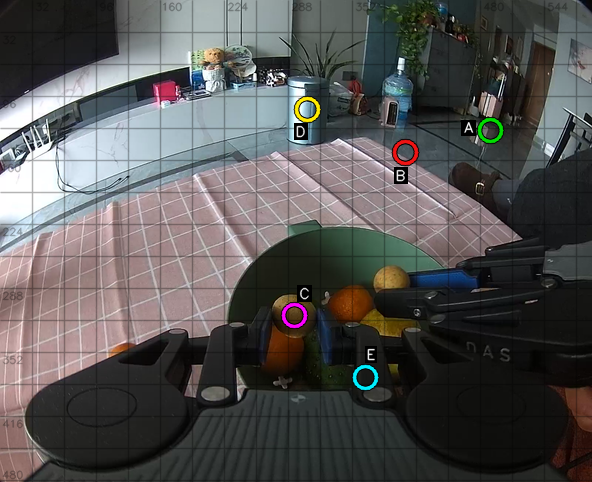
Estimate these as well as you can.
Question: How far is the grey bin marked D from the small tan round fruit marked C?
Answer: 1510 mm

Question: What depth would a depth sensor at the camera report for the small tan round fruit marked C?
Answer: 144 mm

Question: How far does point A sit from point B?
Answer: 2164 mm

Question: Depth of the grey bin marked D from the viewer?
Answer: 1417 mm

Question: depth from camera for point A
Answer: 2594 mm

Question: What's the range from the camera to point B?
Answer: 1606 mm

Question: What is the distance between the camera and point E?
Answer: 67 mm

